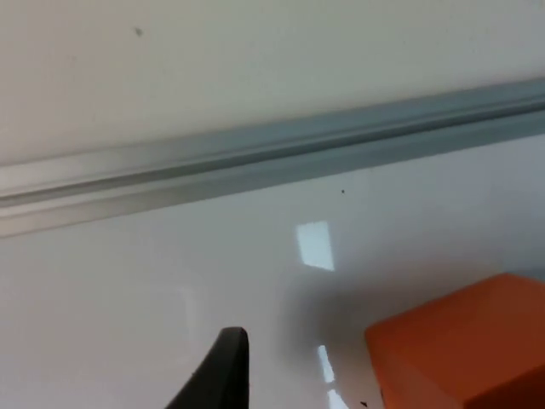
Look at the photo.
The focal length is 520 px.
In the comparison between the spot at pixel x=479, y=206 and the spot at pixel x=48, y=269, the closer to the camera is the spot at pixel x=48, y=269.
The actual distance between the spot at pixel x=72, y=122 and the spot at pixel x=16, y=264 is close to 4 cm.
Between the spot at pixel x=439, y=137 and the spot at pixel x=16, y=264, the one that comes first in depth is the spot at pixel x=16, y=264.
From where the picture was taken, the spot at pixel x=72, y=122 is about 14 cm away.
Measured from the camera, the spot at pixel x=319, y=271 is 16 cm away.
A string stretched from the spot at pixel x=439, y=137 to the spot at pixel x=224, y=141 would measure 7 cm.
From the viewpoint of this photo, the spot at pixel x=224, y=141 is 15 cm away.
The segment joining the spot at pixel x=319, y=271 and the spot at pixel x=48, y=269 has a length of 8 cm.
